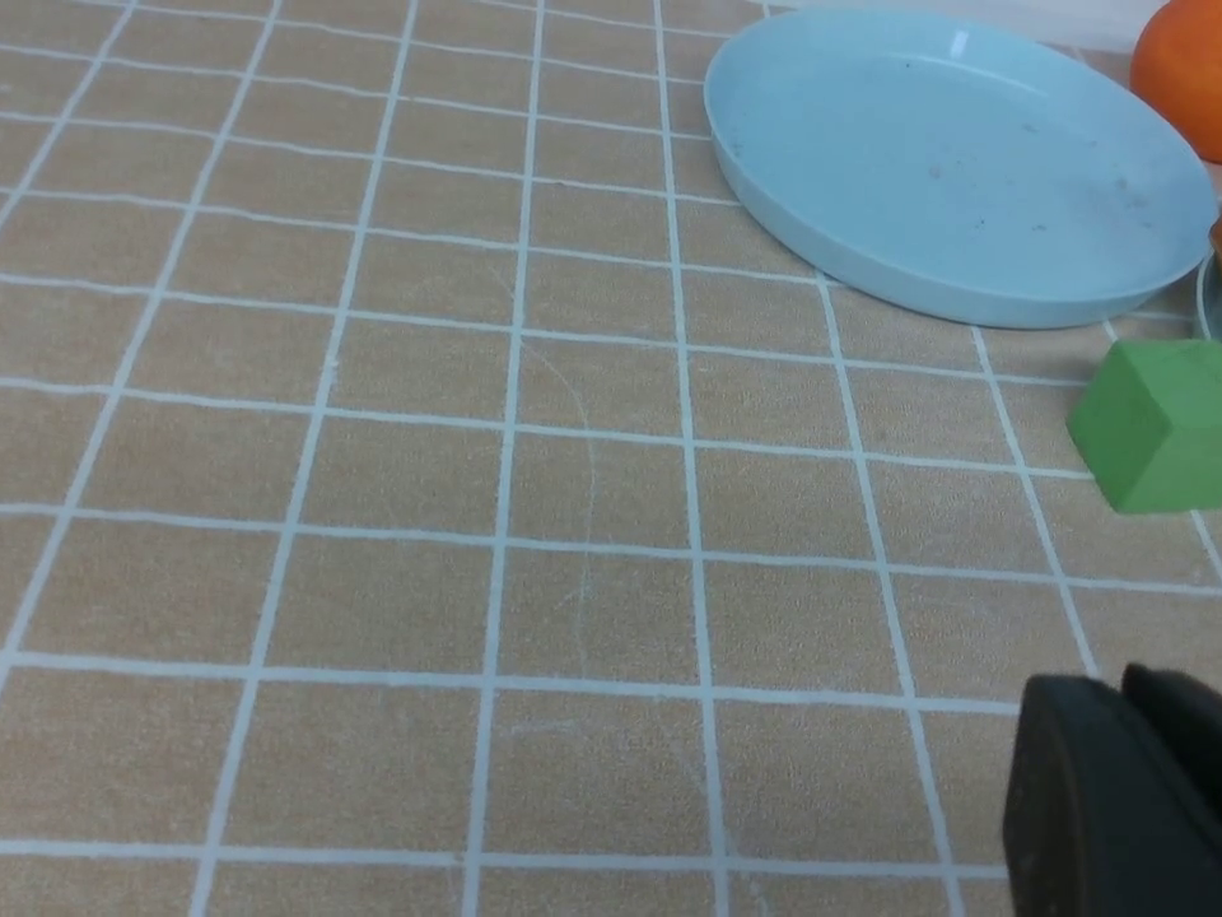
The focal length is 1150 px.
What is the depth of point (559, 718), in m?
0.239
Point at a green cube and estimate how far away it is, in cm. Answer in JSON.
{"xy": [1170, 420], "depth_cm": 29.3}
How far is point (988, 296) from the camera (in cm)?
35.0
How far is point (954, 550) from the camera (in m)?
0.293
